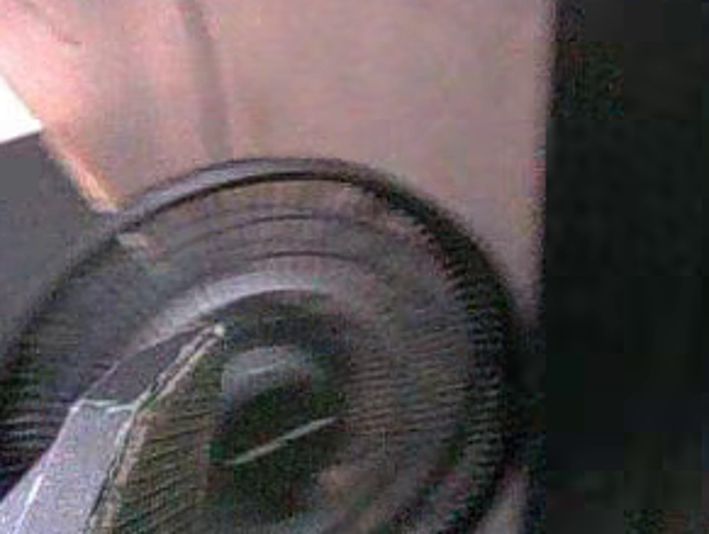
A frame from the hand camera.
<question>Give the depth of point x=13, y=501 relative to the camera.</question>
<answer>8.1 centimeters</answer>
<question>Depth of point x=86, y=330 from the viewer?</question>
<answer>55.2 centimeters</answer>
<question>Point x=183, y=223 is how far from the camera?</question>
<answer>55.3 centimeters</answer>
<question>Give the depth of point x=405, y=320 relative to the camera.</question>
<answer>56.5 centimeters</answer>
